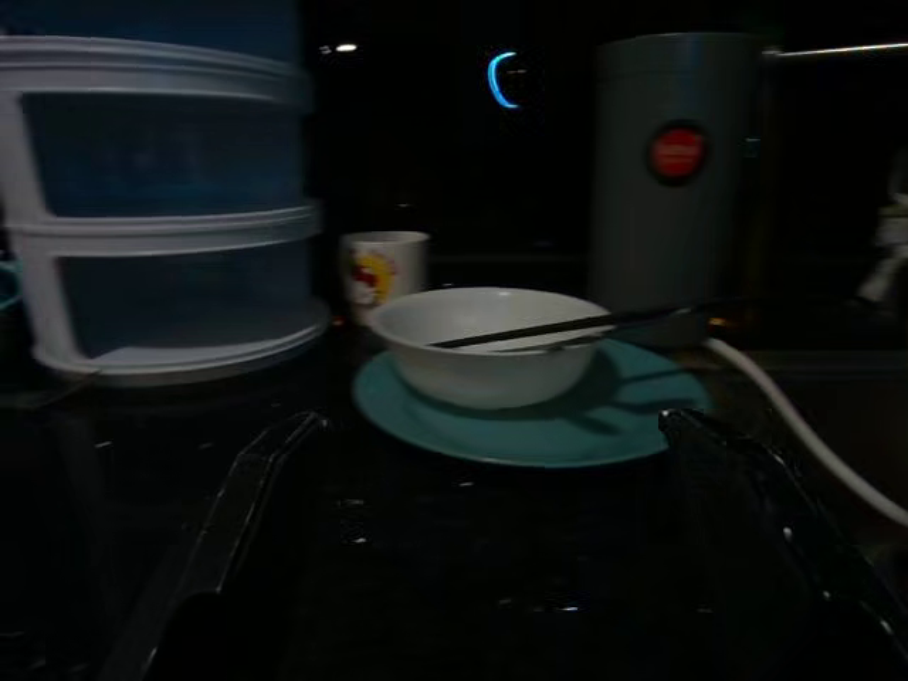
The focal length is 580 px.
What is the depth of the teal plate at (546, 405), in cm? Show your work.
True span ≈ 20.5 cm
Opposite edges: (366, 415), (709, 397)
Apparent span = √((709 − 366)² + (415 − 397)²) = 343 px
Depth = focal length × true span ÷ apparent span = 580 × 20.5 ÷ 343 = 34.7 cm
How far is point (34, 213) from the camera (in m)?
0.382
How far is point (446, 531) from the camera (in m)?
0.259
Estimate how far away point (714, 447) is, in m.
0.090
